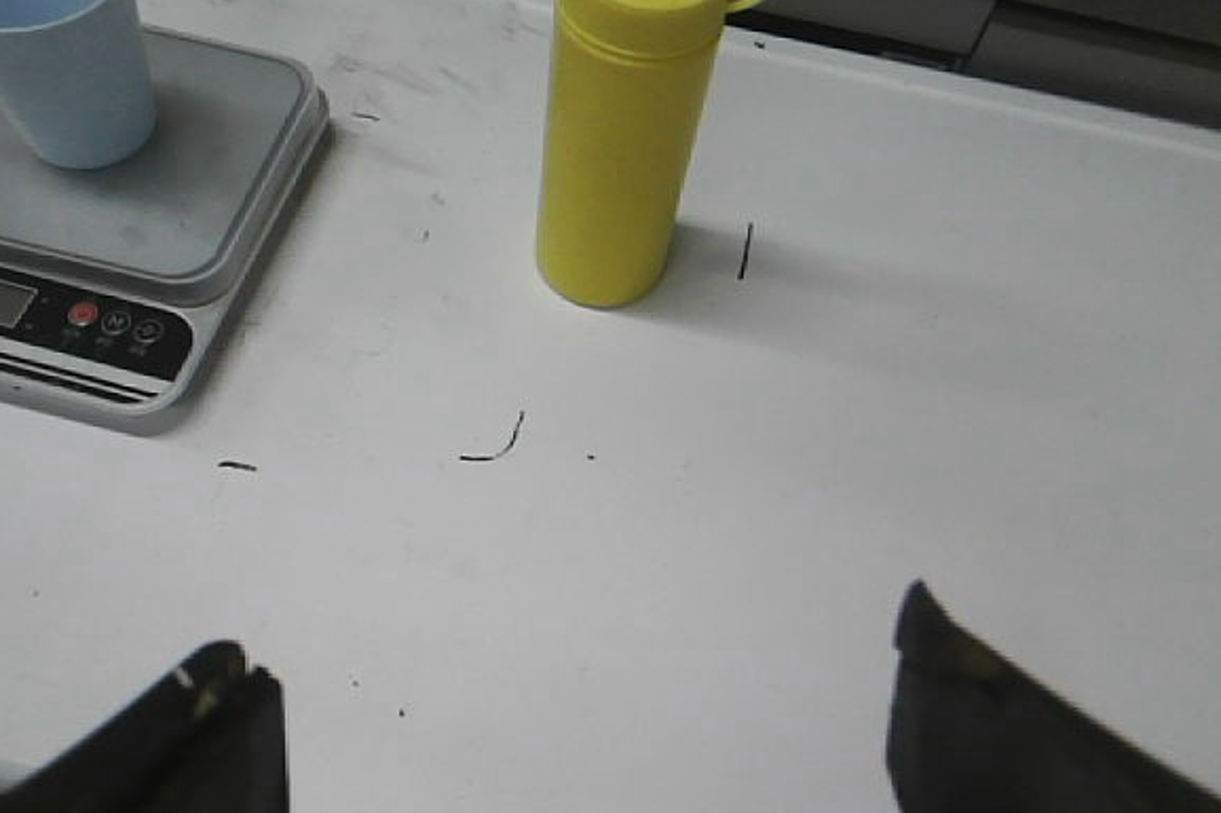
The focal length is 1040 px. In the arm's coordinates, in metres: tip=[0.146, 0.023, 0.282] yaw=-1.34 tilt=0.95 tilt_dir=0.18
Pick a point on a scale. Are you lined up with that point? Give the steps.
Scale: pixel (74, 294)
Going straight down, the gripper lands: below the picture
Gap right in the picture ≈ -0.197 m
Gap up in the picture ≈ 0.258 m
Picture right, in the arm's axes = (cos(yaw), sin(yaw)) = (cos(-1.34), sin(-1.34)) = (0.229, -0.973)
Picture up, in the arm's axes = (-sin(yaw), cos(yaw)) = (0.973, 0.229)
Move = gap right × picture right + gap up × picture up = -0.197 × (0.229, -0.973) + 0.258 × (0.973, 0.229) = (0.206, 0.251) m
Goal = tip + move = (0.146, 0.023) + (0.206, 0.251) = (0.352, 0.274) m
Distance to move = √(0.206² + 0.251²) = 0.325 m
Lined up (within 0.02 m)? 0.325 ≥ 0.02, so no
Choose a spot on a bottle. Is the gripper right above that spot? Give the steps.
Bottle: pixel (639, 3)
Going straight down, the gripper lands: below the picture
Gap right in the picture ≈ 0.032 m
Gap up in the picture ≈ 0.274 m
Picture right, in the arm's axes = (cos(yaw), sin(yaw)) = (cos(-1.34), sin(-1.34)) = (0.229, -0.973)
Picture up, in the arm's axes = (-sin(yaw), cos(yaw)) = (0.973, 0.229)
Move = gap right × picture right + gap up × picture up = 0.032 × (0.229, -0.973) + 0.274 × (0.973, 0.229) = (0.274, 0.032) m
Goal = tip + move = (0.146, 0.023) + (0.274, 0.032) = (0.420, 0.055) m
Distance to move = √(0.274² + 0.032²) = 0.276 m
Lined up (within 0.02 m)? 0.276 ≥ 0.02, so no
